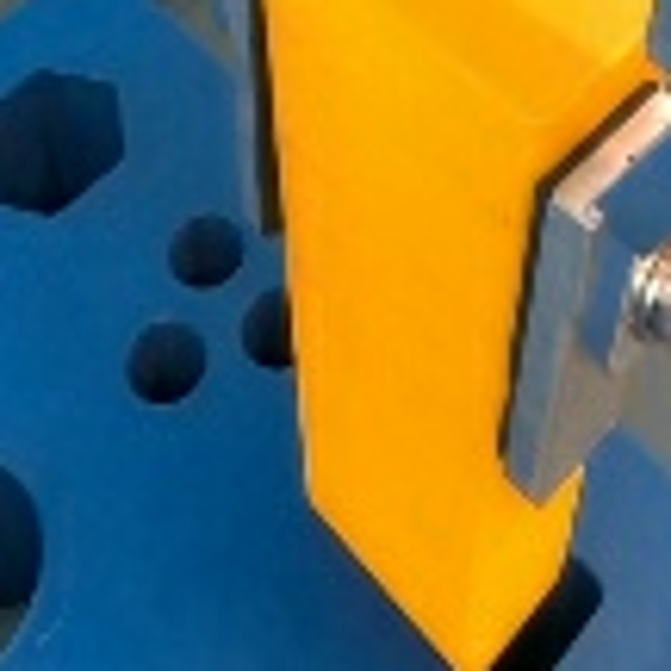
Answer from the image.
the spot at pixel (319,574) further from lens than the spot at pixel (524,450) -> yes
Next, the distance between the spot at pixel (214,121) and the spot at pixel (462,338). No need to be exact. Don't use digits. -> fourteen centimetres
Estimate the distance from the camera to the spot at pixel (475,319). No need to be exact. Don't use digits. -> thirteen centimetres
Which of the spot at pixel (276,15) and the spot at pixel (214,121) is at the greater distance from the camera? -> the spot at pixel (214,121)
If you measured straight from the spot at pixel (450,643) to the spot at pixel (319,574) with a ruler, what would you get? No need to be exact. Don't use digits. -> three centimetres
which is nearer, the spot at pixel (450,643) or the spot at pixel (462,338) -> the spot at pixel (462,338)
